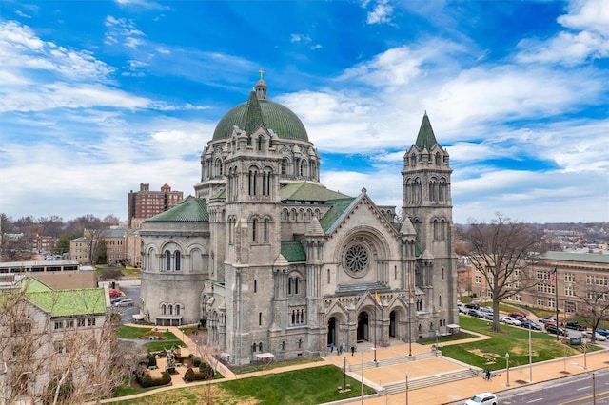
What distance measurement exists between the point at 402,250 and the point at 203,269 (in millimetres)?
29174

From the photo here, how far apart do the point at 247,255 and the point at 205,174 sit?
99.9 feet

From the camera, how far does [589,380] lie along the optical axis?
46.1 meters

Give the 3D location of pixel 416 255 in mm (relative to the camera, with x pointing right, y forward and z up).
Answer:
(15190, 61062, -7175)

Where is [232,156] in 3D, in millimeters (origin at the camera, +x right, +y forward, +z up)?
(-8097, 50656, 5201)

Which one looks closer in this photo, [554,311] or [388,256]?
[388,256]

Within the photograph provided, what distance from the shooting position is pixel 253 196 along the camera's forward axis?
1950 inches

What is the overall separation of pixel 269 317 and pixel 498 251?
126 feet

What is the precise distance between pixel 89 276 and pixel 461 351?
51.5m

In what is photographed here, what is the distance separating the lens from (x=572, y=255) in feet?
258

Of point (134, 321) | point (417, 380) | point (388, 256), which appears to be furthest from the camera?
point (134, 321)

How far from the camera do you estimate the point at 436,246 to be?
62000 mm

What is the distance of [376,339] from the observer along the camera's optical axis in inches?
2120

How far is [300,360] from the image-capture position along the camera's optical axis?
48.7 m

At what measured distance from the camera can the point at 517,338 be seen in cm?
5809

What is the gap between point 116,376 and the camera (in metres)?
31.8

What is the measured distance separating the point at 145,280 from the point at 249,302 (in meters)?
26.2

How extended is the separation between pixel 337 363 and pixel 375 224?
17067mm

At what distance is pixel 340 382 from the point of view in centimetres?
4269

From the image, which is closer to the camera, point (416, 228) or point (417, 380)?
point (417, 380)

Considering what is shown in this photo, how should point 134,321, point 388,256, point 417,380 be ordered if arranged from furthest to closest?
point 134,321 → point 388,256 → point 417,380

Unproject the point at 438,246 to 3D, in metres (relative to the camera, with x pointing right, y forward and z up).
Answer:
(18.47, 62.09, -6.11)
